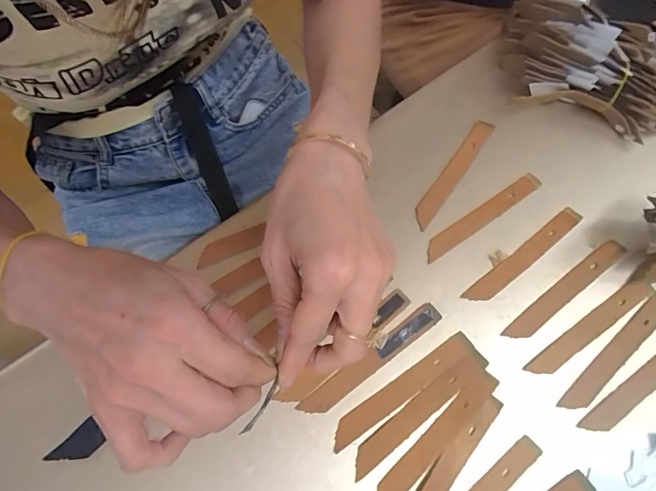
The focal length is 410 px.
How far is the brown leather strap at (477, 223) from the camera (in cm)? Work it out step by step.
Edge pixels: (427, 253), (537, 178)
Physical span ≈ 11.5 cm
Apparent span = √((537 - 427)² + (253 - 178)²) = 133 px
Distance from the camera = focal length × physical span / apparent span = 410 × 11.5 / 133 = 35.5 cm
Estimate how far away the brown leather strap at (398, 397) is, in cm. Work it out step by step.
Edge pixels: (335, 436), (480, 353)
Physical span ≈ 12.5 cm
Apparent span = √((480 - 335)² + (436 - 353)²) = 167 px
Distance from the camera = focal length × physical span / apparent span = 410 × 12.5 / 167 = 30.7 cm
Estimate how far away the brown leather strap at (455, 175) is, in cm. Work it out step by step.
Edge pixels: (488, 122), (417, 222)
Physical span ≈ 10.9 cm
Apparent span = √((488 - 417)² + (222 - 122)²) = 123 px
Distance from the camera = focal length × physical span / apparent span = 410 × 10.9 / 123 = 36.3 cm
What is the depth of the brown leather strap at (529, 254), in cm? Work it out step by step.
Edge pixels: (471, 300), (577, 213)
Physical span ≈ 11.4 cm
Apparent span = √((577 - 471)² + (300 - 213)²) = 137 px
Distance from the camera = focal length × physical span / apparent span = 410 × 11.4 / 137 = 34.1 cm
